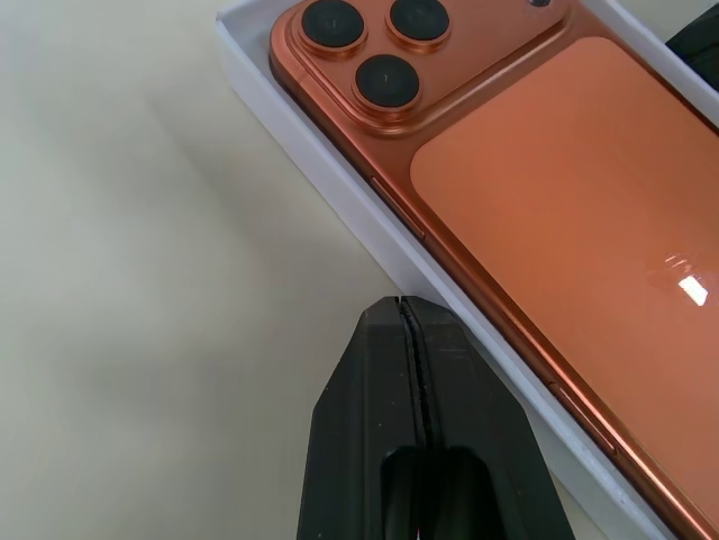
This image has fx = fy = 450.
Would you say the surface at (661, 406) lies more than 42 mm from where the camera is? (Y/N)
Y.
Find the real distance, not the image one, between the white box at (336, 186) and the surface at (124, 353).
Around 58 mm.
How far into the scene is the white box at (336, 186), counting from the camera?
Around 98 mm.
I'd like the distance from the camera to the surface at (124, 353).
Around 93 mm.
Estimate the distance from the camera to the surface at (616, 305).
Around 87 mm.
how far apart the surface at (255, 151) and the surface at (120, 313)
Around 50 mm.
Give the depth of the surface at (120, 313) relative to the camera.
Around 96 mm.
